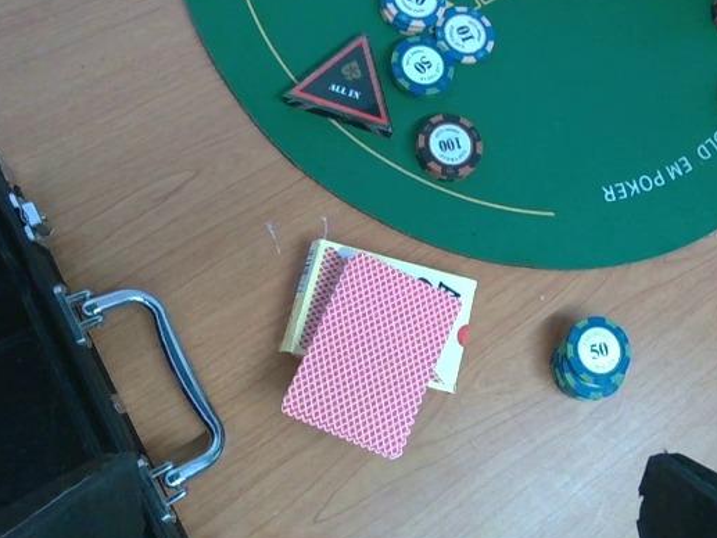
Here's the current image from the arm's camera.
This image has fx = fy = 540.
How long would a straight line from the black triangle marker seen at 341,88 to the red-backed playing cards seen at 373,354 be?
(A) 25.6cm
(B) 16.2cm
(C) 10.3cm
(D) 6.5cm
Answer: (B) 16.2cm
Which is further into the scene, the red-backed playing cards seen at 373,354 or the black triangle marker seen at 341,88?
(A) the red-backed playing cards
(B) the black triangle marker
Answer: (B) the black triangle marker
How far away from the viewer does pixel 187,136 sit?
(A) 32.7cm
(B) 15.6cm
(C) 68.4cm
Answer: (A) 32.7cm
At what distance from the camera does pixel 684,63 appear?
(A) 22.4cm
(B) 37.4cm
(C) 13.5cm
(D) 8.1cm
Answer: (B) 37.4cm
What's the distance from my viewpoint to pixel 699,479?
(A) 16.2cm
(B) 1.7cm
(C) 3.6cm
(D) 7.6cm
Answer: (D) 7.6cm
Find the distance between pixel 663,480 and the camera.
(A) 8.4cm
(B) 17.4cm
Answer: (A) 8.4cm
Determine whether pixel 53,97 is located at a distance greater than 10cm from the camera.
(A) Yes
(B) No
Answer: (A) Yes
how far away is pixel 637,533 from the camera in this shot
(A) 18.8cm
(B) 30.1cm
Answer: (B) 30.1cm
